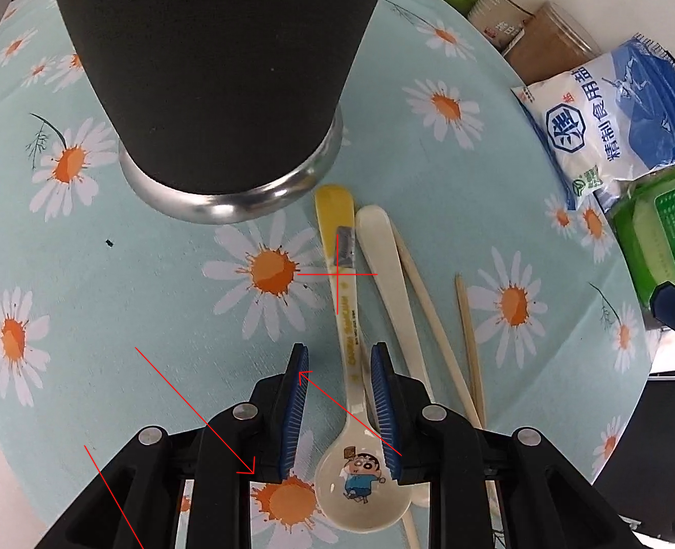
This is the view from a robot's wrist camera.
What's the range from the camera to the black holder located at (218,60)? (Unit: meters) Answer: About 0.059 m from the camera.
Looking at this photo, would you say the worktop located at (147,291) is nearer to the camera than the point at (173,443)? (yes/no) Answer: No.
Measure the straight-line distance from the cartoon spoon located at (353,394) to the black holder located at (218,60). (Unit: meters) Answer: Around 0.127 m, point to point.
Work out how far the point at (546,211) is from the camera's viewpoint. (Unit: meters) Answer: Depth: 0.184 m.
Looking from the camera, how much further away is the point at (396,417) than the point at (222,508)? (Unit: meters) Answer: by 0.033 m
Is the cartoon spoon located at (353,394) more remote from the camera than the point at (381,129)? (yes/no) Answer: No.
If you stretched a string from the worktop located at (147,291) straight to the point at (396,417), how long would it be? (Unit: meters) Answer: They're about 0.111 m apart.
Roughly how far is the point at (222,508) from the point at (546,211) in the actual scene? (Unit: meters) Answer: ~0.236 m
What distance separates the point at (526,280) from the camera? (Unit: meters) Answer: It's roughly 0.166 m from the lens.
